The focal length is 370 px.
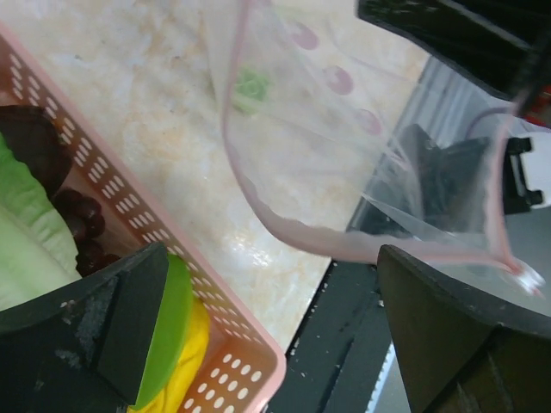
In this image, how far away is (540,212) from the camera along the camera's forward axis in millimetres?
640

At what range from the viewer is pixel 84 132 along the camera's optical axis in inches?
8.50

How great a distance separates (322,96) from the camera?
1.393 feet

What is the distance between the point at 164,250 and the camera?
150 mm

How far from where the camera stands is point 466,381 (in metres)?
0.08

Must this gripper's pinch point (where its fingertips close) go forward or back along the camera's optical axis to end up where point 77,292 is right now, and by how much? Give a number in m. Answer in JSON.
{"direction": "back", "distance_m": 0.056}

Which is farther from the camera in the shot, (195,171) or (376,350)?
(376,350)

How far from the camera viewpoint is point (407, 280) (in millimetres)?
117

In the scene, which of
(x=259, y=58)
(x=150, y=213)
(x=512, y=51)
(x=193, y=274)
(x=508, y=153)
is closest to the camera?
(x=512, y=51)

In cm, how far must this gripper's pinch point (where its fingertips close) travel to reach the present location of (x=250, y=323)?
12.6

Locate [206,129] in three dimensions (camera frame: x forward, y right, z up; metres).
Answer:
(0.347, -0.065, 0.072)

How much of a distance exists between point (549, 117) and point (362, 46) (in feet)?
1.25

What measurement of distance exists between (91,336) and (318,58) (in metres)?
0.41

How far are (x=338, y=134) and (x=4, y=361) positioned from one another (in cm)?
40.1

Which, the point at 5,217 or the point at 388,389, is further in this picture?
the point at 388,389

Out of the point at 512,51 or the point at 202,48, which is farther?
the point at 202,48

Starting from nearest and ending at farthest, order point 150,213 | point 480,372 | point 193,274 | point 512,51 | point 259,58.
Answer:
point 480,372 → point 512,51 → point 150,213 → point 193,274 → point 259,58

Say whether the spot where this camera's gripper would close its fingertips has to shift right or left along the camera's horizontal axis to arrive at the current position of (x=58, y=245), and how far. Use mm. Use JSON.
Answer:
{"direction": "left", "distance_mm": 107}

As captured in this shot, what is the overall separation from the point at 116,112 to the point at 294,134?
177 mm

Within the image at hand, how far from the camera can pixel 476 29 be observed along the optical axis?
13.9cm

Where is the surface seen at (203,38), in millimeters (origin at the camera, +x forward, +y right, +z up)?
(356, -69, 162)

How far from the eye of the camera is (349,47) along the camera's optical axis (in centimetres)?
45.6

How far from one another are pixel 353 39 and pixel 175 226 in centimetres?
35.3

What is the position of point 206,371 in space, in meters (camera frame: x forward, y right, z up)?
(0.309, -0.058, -0.138)

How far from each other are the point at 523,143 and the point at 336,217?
18.6 cm

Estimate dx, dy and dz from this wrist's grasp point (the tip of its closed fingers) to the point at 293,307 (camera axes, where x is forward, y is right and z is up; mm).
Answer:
(223, 20, -82)

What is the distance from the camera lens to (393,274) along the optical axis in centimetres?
12.9
